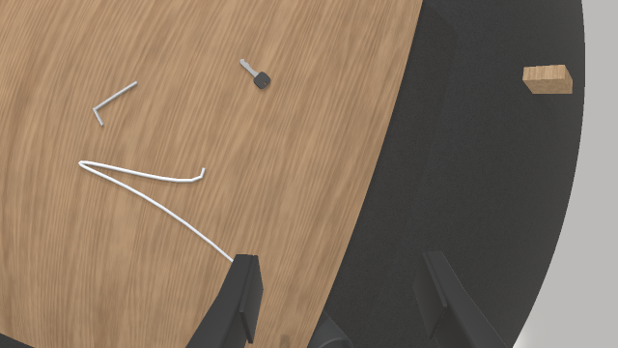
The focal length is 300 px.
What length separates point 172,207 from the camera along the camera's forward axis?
35.0 centimetres

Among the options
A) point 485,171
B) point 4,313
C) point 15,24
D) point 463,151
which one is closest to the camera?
point 15,24

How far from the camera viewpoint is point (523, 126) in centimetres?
215.8

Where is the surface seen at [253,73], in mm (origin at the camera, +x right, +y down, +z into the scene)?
(-72, -129, 365)

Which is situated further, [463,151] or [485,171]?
[485,171]

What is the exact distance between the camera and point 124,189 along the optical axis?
32.2 centimetres

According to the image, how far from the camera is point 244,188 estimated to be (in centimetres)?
38.6

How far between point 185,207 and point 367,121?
29.1 centimetres

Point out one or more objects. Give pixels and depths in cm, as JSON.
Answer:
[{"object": "hex key", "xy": [110, 99], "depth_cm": 29.6}]

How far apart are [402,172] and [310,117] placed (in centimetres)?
130.5

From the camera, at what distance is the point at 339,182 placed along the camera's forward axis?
1.451 ft

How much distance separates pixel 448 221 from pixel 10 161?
6.913 feet

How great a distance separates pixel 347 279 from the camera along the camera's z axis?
61.47 inches

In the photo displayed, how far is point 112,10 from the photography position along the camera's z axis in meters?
0.278

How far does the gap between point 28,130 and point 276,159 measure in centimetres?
34.5

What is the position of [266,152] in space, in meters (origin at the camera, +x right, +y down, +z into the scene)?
(-0.057, -0.029, 0.391)

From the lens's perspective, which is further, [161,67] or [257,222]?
[257,222]

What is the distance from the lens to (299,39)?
0.385 metres
